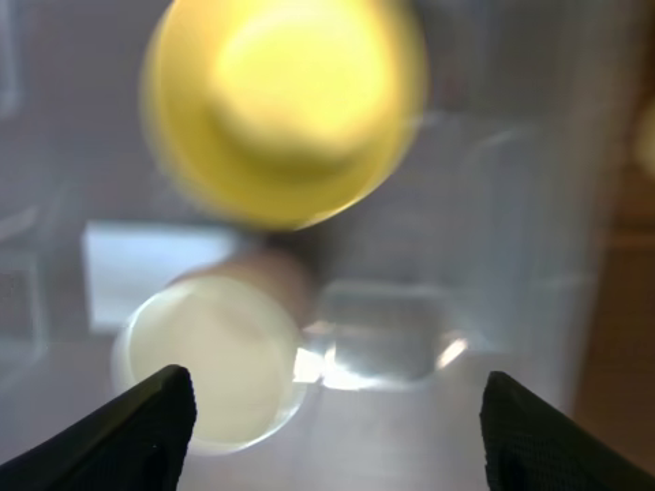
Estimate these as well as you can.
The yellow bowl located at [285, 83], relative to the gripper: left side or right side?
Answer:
left
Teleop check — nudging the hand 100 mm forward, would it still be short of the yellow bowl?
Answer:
yep
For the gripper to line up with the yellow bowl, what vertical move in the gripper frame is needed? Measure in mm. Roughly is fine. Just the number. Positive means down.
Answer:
-50
